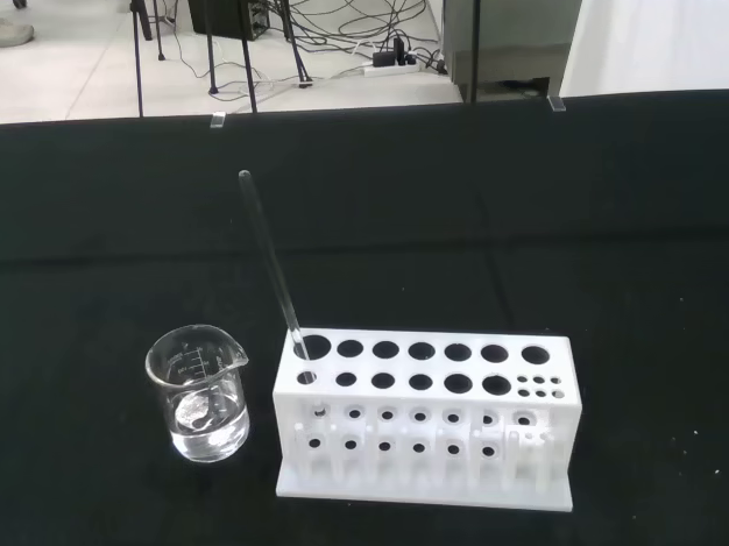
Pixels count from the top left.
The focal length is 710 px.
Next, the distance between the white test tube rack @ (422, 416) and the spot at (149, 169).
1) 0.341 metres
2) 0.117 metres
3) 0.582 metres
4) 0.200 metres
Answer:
3)
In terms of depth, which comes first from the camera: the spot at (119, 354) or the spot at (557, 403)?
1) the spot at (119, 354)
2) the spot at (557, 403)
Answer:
2)
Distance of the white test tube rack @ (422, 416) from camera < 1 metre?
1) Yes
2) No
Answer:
1)
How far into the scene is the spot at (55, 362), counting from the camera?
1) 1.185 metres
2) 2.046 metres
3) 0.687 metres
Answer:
3)
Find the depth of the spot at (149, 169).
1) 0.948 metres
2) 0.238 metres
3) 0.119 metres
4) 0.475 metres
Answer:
1)
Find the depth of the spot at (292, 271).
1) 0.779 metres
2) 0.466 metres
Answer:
1)
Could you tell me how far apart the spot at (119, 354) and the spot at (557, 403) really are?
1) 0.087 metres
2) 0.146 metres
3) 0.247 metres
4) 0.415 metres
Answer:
4)
